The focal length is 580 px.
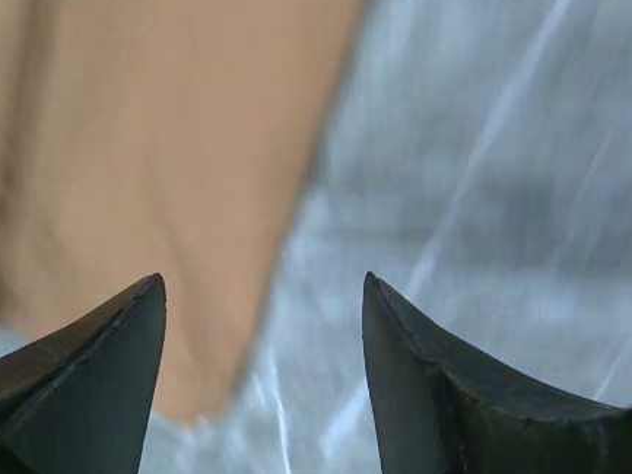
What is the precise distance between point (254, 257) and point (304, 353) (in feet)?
0.141

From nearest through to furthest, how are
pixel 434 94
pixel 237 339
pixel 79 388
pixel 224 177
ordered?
pixel 79 388
pixel 434 94
pixel 224 177
pixel 237 339

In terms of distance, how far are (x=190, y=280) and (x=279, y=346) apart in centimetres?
4.3

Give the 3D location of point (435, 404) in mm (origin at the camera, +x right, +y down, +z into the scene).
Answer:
(16, 23, 79)

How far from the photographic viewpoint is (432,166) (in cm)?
19.1

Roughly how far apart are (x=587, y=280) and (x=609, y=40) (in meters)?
0.077

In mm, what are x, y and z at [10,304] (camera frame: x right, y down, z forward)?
(-131, 29, 238)

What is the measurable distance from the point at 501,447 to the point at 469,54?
147mm

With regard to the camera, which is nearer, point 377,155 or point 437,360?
point 437,360

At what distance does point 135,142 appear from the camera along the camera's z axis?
20.5cm

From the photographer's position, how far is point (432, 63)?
0.181 metres

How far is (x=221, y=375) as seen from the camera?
0.233m

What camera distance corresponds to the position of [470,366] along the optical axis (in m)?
0.091

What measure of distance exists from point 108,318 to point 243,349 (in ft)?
0.391

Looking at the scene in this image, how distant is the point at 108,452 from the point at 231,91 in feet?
0.417

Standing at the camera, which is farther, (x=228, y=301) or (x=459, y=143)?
(x=228, y=301)

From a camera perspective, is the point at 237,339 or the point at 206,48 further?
the point at 237,339

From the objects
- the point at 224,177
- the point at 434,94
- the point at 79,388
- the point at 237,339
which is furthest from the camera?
the point at 237,339

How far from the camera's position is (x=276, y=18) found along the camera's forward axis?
0.600 ft

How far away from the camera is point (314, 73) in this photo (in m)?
0.187

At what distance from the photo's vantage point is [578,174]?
0.607 ft

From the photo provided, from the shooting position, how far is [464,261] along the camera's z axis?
201mm

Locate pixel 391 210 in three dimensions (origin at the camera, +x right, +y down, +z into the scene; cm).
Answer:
(2.6, -0.9, 19.9)
